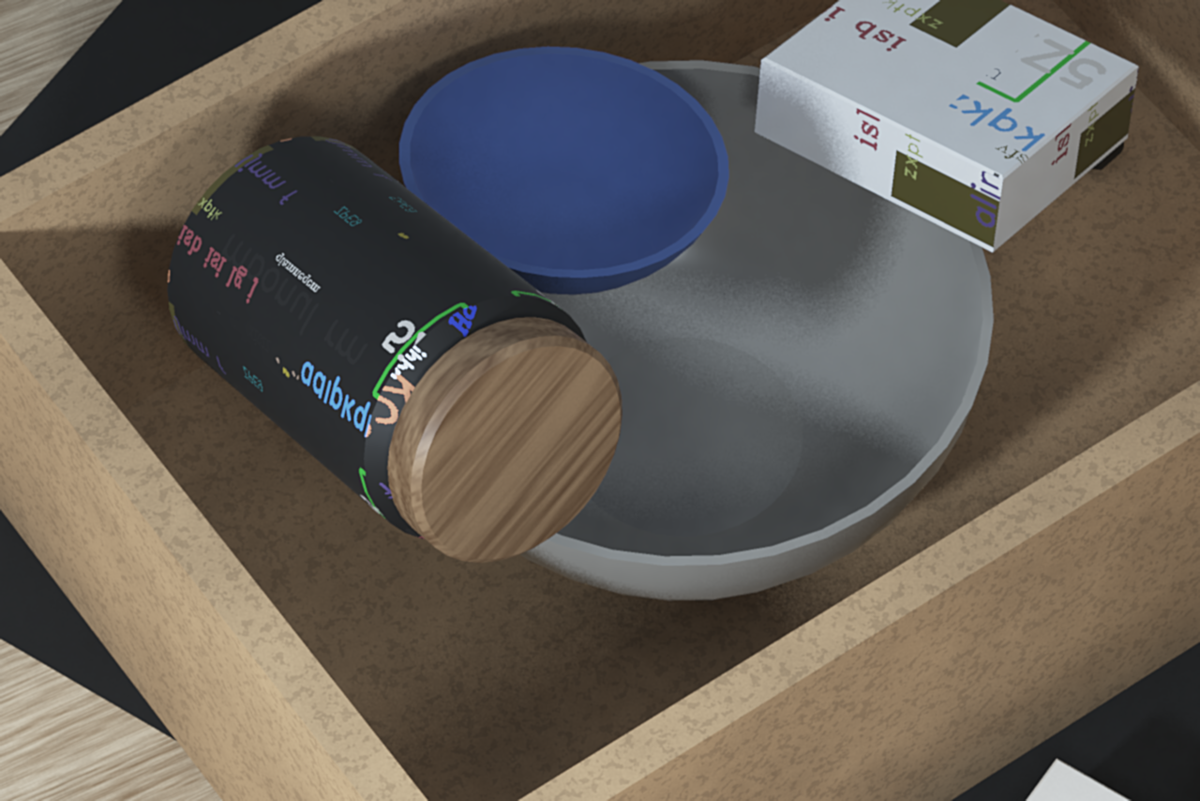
Give me the direct distance from the jar at [395, 349] to the box at [948, 107]. No need to be exact. Don't use digits. twenty centimetres
Estimate the camera's range to the bowl at [567, 165]. No need to be exact. Don't use digits. one hundred forty-six centimetres
From the camera, how far is the box at [948, 107]? No need to be exact. Don't use digits. one hundred forty-two centimetres
Check: the jar at [395, 349] nearer than 57 centimetres to camera? no
Need depth of the point at [965, 296] from the camera. No need to be exact. Don't use digits. one hundred forty-five centimetres
Please compute the straight-line distance between the point at [637, 347] and the bowl at [567, 165]. No need to be exact. Don't use digits. seven centimetres
Report the depth value at the point at [412, 757]. No need to be exact. Don't use digits. one hundred forty-three centimetres
